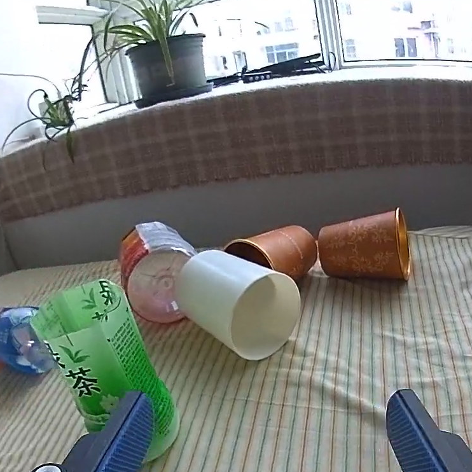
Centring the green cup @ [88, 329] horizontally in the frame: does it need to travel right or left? Right.
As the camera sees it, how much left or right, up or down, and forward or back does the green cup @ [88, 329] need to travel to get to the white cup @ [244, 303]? Right by 7.4 centimeters / up by 1.0 centimeters / forward by 11.5 centimeters.
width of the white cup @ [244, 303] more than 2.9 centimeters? Yep.
